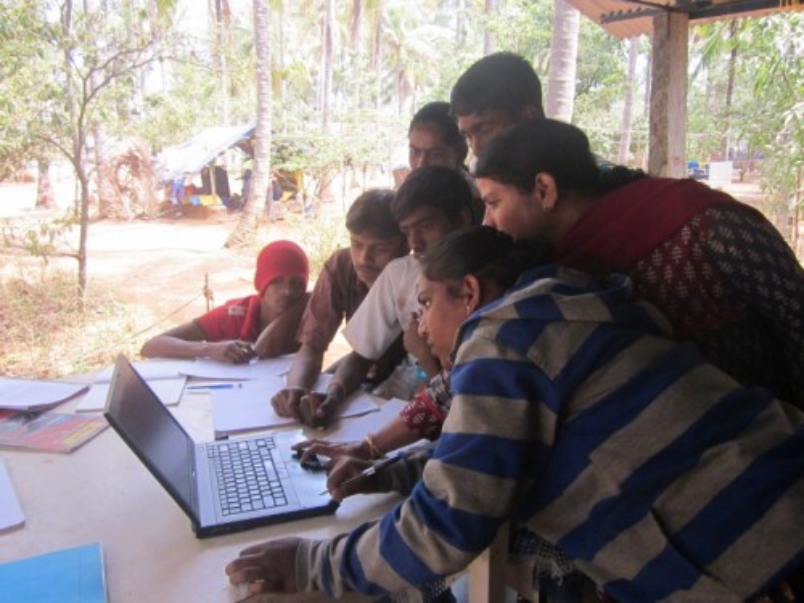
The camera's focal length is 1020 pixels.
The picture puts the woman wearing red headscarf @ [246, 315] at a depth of 2.5 metres.
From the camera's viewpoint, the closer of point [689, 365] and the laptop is point [689, 365].
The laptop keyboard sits 1.6 metres from the camera.
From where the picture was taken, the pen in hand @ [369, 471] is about 1.5 metres away.
